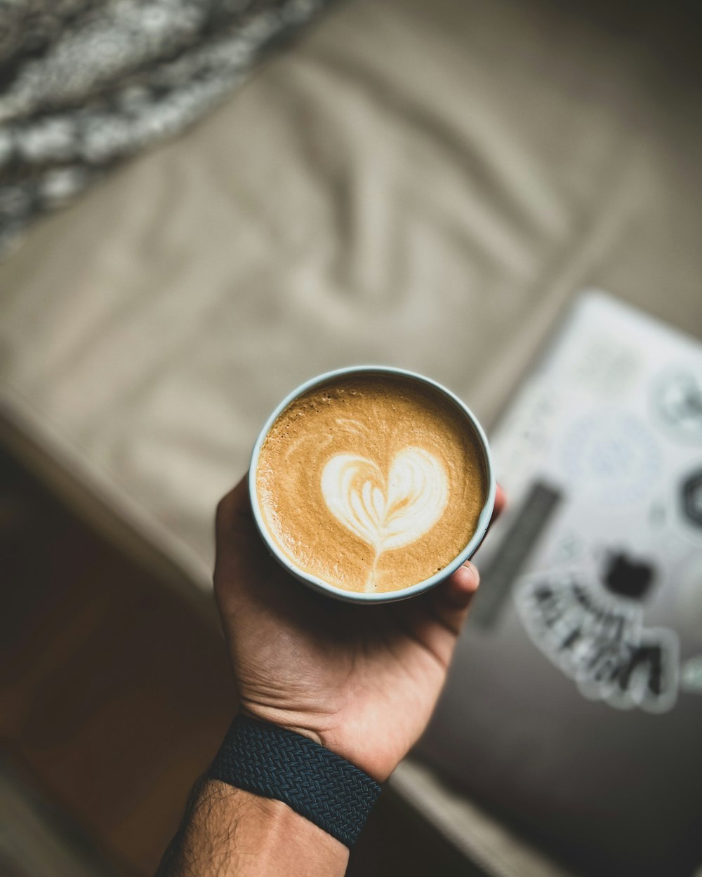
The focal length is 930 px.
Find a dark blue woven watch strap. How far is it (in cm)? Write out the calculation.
Position in the image: (295, 775)
Endpoints: (224, 740), (368, 812)
Size in pixels = √((368 − 224)² + (812 − 740)²) = 161 px
Actual size ≈ 6.2 cm
Depth = focal length × actual size / size in pixels = 930 × 6.2 / 161 = 35.8 cm
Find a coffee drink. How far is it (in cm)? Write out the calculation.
Position in the image: (371, 480)
Endpoints: (257, 493), (485, 470)
Size in pixels = √((485 − 257)² + (493 − 470)²) = 229 px
Actual size ≈ 9.0 cm
Depth = focal length × actual size / size in pixels = 930 × 9.0 / 229 = 36.6 cm
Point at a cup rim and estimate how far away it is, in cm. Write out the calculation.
Position in the image: (380, 595)
Endpoints: (266, 421), (467, 558)
Size in pixels = √((467 − 266)² + (558 − 421)²) = 243 px
Actual size ≈ 9.0 cm
Depth = focal length × actual size / size in pixels = 930 × 9.0 / 243 = 34.4 cm
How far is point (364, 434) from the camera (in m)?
0.37
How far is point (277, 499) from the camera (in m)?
0.36
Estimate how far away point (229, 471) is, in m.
0.49
